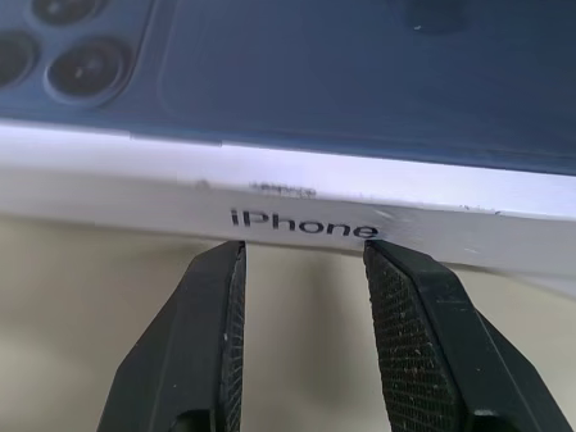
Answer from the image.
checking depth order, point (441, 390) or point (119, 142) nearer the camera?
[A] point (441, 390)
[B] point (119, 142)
A
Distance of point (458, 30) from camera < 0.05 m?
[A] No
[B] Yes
A
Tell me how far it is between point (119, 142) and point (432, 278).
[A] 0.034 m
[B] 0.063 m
B
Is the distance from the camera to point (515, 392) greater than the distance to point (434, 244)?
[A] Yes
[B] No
B
